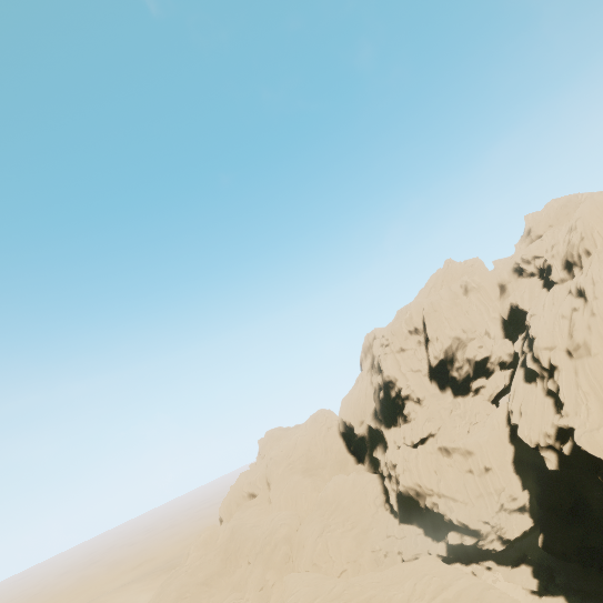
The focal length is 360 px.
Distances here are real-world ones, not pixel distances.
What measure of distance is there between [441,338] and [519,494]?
24062mm

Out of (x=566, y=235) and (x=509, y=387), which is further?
(x=509, y=387)

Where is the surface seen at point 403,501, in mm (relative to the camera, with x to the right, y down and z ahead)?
(17402, 34348, 60964)

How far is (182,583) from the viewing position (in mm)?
61776

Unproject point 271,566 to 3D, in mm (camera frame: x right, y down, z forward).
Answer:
(-5330, 46635, 61824)

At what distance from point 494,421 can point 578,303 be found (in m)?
21.3

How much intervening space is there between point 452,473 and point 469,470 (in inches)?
97.1

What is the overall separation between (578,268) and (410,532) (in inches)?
1920

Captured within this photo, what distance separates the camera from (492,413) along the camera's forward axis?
193 ft

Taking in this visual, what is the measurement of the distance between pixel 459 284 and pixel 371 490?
42927mm

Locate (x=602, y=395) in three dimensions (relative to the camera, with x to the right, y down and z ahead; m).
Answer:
(33.29, 10.55, 40.03)

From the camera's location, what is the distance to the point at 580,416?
3936 centimetres

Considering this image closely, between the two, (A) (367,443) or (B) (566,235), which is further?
(A) (367,443)

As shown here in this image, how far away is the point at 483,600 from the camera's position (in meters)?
36.4

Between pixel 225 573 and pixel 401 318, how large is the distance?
5665 centimetres

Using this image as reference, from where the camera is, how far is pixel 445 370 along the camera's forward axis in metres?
62.9

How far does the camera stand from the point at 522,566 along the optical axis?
166ft

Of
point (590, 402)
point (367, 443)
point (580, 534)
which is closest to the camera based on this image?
point (590, 402)

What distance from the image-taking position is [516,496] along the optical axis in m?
49.4

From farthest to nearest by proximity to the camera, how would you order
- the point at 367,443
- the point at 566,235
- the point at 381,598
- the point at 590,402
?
1. the point at 367,443
2. the point at 566,235
3. the point at 590,402
4. the point at 381,598

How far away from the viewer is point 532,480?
49.5 meters

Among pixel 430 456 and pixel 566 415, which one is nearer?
pixel 566 415

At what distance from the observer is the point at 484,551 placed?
5328 cm
